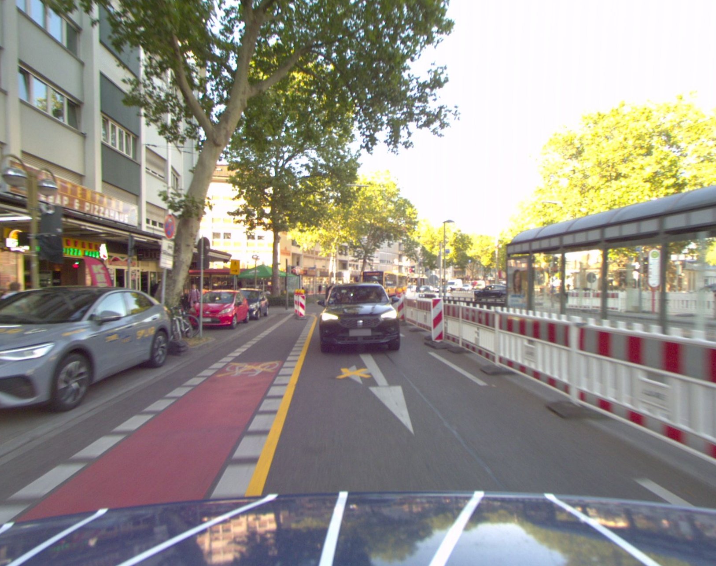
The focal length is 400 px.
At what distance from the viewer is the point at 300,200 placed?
35.2 m

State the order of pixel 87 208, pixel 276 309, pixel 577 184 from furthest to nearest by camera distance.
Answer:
1. pixel 577 184
2. pixel 276 309
3. pixel 87 208

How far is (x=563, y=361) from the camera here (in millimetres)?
4755

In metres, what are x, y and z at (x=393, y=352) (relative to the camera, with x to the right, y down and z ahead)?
(0.84, 1.69, 9.78)

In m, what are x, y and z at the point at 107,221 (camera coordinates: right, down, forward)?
(-8.52, -2.07, 13.30)

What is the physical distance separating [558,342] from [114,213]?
14.4 m

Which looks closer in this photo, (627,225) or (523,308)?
(627,225)

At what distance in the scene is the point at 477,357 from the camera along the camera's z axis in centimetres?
776

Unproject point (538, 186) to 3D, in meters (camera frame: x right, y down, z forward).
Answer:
(21.86, -11.64, 49.98)

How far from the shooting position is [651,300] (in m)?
20.0

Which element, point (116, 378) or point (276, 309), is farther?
point (276, 309)

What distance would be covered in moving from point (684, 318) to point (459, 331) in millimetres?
14529

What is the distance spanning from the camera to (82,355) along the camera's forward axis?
5234 mm

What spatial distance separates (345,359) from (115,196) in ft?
45.8

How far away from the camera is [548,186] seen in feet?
162

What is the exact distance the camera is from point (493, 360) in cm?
692

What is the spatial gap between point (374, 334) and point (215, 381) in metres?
3.54

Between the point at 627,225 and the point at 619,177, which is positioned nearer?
the point at 627,225

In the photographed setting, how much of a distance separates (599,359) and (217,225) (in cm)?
4901

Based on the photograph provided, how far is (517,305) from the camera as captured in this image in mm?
11734

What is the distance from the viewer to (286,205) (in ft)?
98.9

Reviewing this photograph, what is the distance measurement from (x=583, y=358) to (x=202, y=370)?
696 cm

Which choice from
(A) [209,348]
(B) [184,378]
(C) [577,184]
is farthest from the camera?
(C) [577,184]
